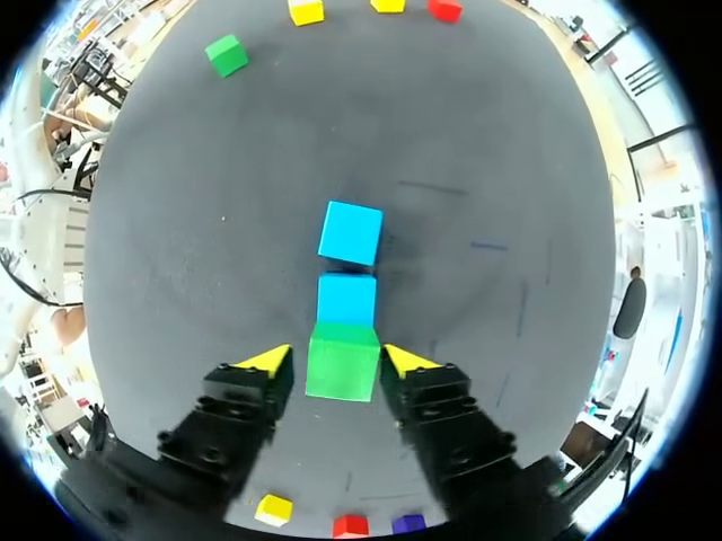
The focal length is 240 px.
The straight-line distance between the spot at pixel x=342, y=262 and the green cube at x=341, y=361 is 2.9 inches.
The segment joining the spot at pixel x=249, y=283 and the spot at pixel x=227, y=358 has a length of 2.5 inches.
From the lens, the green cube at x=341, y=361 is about 3.8 inches away.
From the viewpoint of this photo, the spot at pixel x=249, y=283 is 6.1 inches away.
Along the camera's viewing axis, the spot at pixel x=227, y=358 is 6.1 inches out.
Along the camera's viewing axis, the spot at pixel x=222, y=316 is 6.1 inches out.
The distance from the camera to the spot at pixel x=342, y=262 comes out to 6.1 inches.
